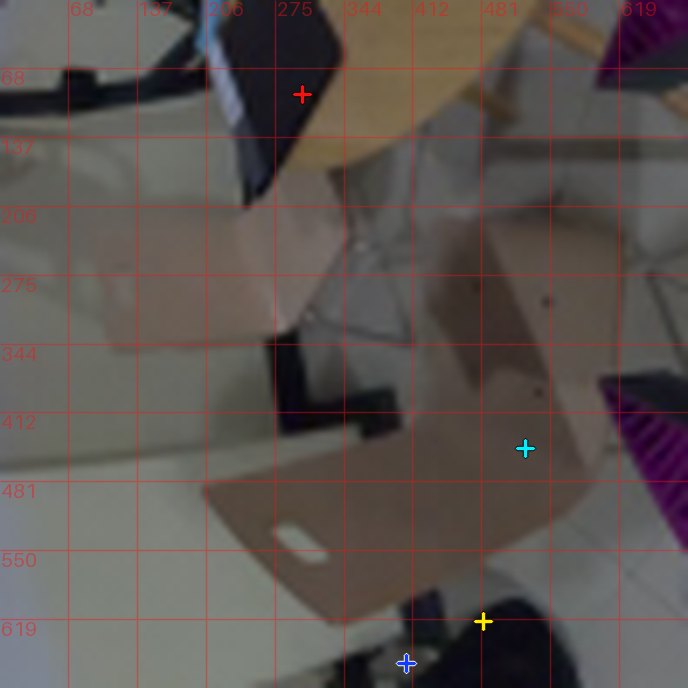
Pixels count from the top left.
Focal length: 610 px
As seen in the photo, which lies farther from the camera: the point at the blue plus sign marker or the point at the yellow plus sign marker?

the point at the blue plus sign marker

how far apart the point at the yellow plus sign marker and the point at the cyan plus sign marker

0.80 m

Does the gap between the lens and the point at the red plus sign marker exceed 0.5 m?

yes

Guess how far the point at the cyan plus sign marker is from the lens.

0.92 m

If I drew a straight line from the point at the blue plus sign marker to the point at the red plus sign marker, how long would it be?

1.83 m

